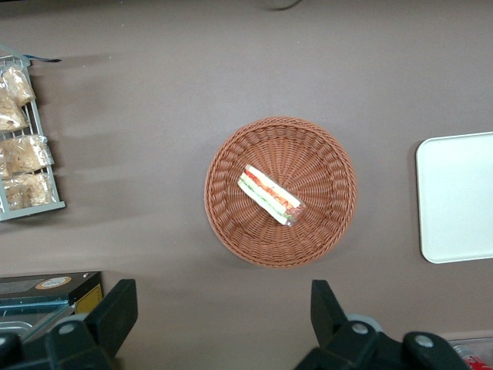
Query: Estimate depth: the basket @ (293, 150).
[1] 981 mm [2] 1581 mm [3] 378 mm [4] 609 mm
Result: [4] 609 mm
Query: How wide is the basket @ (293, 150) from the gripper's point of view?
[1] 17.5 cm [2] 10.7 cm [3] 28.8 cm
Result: [3] 28.8 cm
